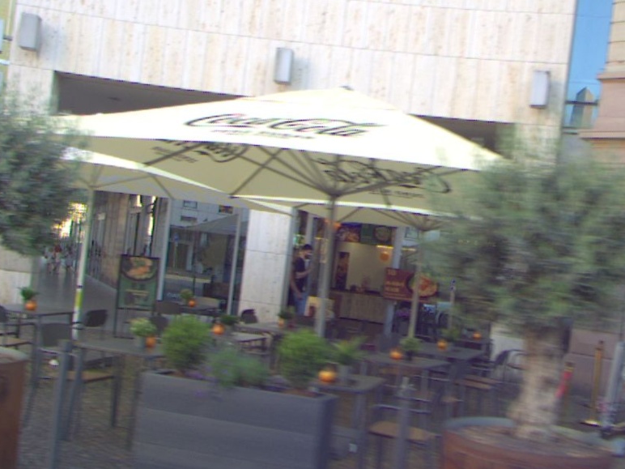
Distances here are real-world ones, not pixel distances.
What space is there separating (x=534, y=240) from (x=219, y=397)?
188 centimetres

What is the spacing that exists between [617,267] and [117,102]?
1408 centimetres

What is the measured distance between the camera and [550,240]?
3850mm

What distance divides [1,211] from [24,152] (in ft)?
1.34

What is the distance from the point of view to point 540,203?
384 centimetres

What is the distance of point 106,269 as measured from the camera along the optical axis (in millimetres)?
26611

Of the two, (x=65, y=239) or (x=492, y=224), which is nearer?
(x=492, y=224)

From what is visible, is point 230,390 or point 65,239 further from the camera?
point 65,239

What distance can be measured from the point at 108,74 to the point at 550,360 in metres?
12.0

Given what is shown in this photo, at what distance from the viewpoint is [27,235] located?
5054 mm

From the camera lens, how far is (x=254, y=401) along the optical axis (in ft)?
14.4

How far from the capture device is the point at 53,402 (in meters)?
7.89

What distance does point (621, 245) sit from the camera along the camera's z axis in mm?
3966

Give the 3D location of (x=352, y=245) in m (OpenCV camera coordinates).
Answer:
(1.38, 0.38, 26.65)

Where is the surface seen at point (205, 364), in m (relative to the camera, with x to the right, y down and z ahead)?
(-0.61, 0.73, 4.65)

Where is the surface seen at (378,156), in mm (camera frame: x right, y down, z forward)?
(431, -472, 5127)

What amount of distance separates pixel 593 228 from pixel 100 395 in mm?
6206

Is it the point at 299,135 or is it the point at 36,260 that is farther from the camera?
the point at 299,135

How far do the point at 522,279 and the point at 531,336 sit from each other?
12.4 inches

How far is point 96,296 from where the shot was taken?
2276 cm

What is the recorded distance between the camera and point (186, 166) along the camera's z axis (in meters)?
8.13

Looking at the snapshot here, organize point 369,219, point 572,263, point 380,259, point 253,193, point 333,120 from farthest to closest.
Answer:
point 380,259
point 369,219
point 253,193
point 333,120
point 572,263

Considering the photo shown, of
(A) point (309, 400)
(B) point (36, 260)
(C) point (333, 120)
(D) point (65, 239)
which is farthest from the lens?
(C) point (333, 120)
